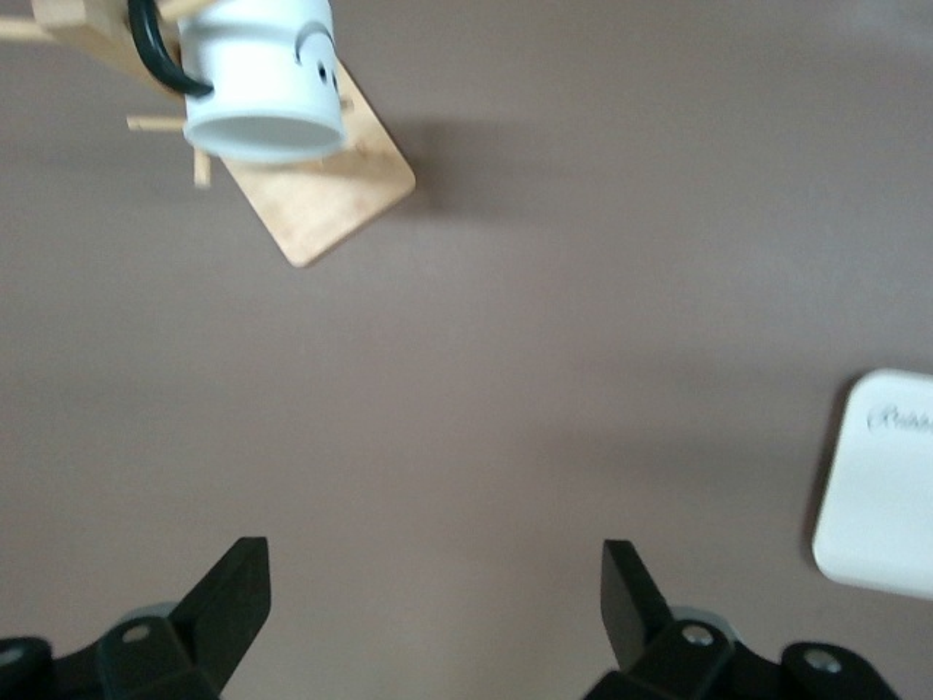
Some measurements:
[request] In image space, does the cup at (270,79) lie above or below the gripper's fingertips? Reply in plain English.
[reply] The cup at (270,79) appears above the gripper's fingertips in the photo.
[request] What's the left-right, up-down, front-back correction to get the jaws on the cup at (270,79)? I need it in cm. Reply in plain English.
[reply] The three-part move needed to put the fingertips on the cup at (270,79) is 9.9 cm to the left, 20.0 cm up and 16.0 cm forward.
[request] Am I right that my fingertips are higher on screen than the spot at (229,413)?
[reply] No.
